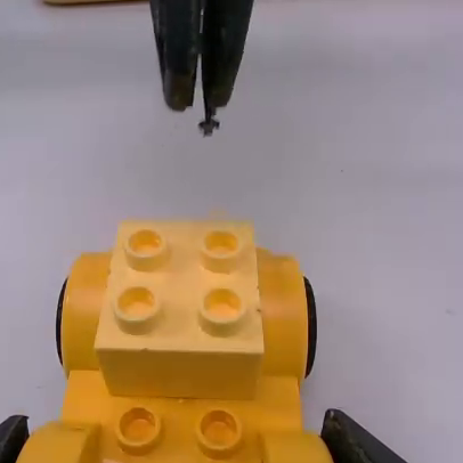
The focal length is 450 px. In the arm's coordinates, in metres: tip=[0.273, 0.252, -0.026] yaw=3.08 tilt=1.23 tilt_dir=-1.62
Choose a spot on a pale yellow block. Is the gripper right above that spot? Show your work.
Pale yellow block: at (178, 366)
Where the gripper would land: (176, 439)
Offset right in the image ≈ 0.002 m
Offset up in the image ≈ 0.007 m
Image right, in the arm's axes = (cos(yaw), sin(yaw)) = (cos(3.08), sin(3.08)) = (-0.998, 0.062)
Image up, in the arm's axes = (-sin(yaw), cos(yaw)) = (-0.062, -0.998)
Move = offset right · image right + offset up · image up = 0.002 · (-0.998, 0.062) + 0.007 · (-0.062, -0.998) = (-0.002, -0.007) m
Target = tip + move = (0.273, 0.252) + (-0.002, -0.007) = (0.271, 0.245) m
Length of the move = √((-0.002)² + (-0.007)²) = 0.007 m
Lined up (within 0.02 m)? 0.007 < 0.02, so yes
